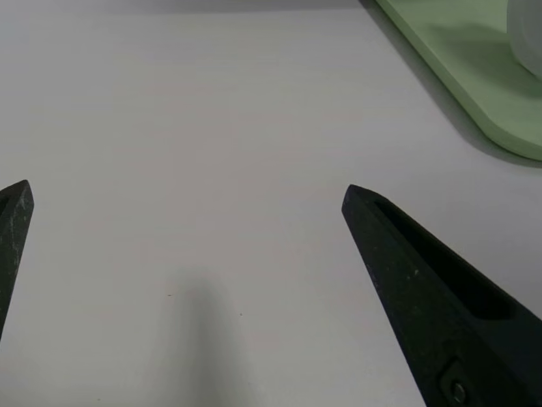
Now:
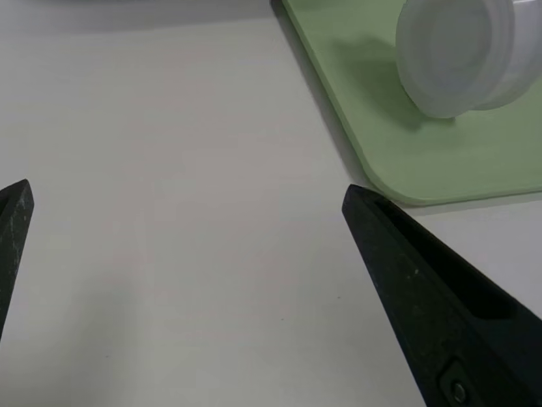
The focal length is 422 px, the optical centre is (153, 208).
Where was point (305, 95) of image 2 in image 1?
[402, 67]
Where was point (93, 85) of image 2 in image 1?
[176, 51]
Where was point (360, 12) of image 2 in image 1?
[459, 5]
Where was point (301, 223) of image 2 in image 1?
[407, 172]
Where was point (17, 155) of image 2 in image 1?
[95, 100]
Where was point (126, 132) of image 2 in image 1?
[207, 87]
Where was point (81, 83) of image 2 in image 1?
[164, 50]
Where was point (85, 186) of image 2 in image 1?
[162, 127]
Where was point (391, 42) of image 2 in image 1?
[498, 25]
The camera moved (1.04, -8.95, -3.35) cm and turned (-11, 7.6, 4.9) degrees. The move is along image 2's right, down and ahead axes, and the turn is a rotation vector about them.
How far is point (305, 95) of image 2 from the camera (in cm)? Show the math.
Match in image 1: (402, 67)
Lens distortion: small
Corrected for the turn = (402, 67) rotated by (11, -7.6, -4.9) degrees = (333, -37)
Disparity in y = -37 − 95 = -132 px
Pixels from centre = -37 − 208 = -245 px
Depth = (focal length × move down − pixels from centre × move ahead) ÷ disparity = (422 × (-8.95) − (-245) × (-3.35)) ÷ (-132) = (-3776.9 − 820.75) ÷ (-132) = -4597.65 ÷ (-132) = 34.8 cm
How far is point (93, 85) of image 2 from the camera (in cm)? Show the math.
Match in image 1: (176, 51)
Lens distortion: small
Corrected for the turn = (176, 51) rotated by (11, -7.6, -4.9) degrees = (101, -50)
Disparity in y = -50 − 85 = -135 px
Pixels from centre = -50 − 208 = -258 px
Depth = (focal length × move down − pixels from centre × move ahead) ÷ disparity = (422 × (-8.95) − (-258) × (-3.35)) ÷ (-135) = (-3776.9 − 864.3) ÷ (-135) = -4641.2 ÷ (-135) = 34.4 cm
